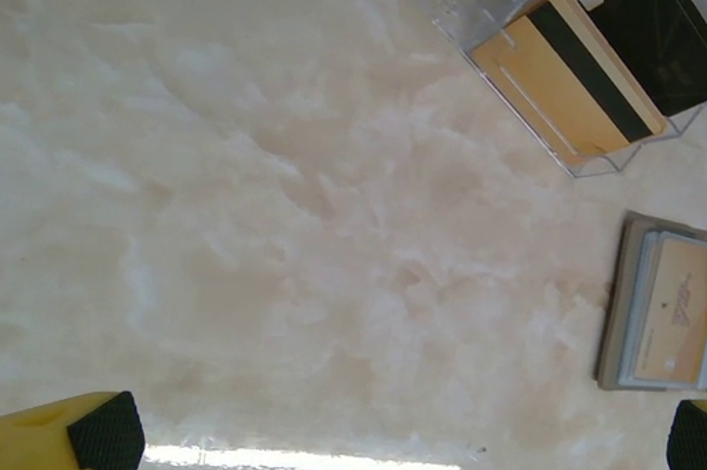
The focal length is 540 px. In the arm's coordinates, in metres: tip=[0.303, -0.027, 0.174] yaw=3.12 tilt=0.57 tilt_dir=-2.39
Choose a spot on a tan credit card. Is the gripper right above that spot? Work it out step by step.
Tan credit card: pixel (678, 311)
Spot straight below the gripper: (252, 278)
Gap right in the picture ≈ 0.256 m
Gap up in the picture ≈ -0.033 m
Picture right, in the arm's axes = (cos(yaw), sin(yaw)) = (cos(3.12), sin(3.12)) = (-1.000, 0.022)
Picture up, in the arm's axes = (-sin(yaw), cos(yaw)) = (-0.022, -1.000)
Move = gap right · picture right + gap up · picture up = 0.256 · (-1.000, 0.022) + (-0.033) · (-0.022, -1.000) = (-0.255, 0.039) m
New position = tip + move = (0.303, -0.027) + (-0.255, 0.039) = (0.048, 0.012) m
Length of the move = √((-0.255)² + 0.039²) = 0.258 m
Lined up (within 0.02 m)? 0.258 ≥ 0.02, so no
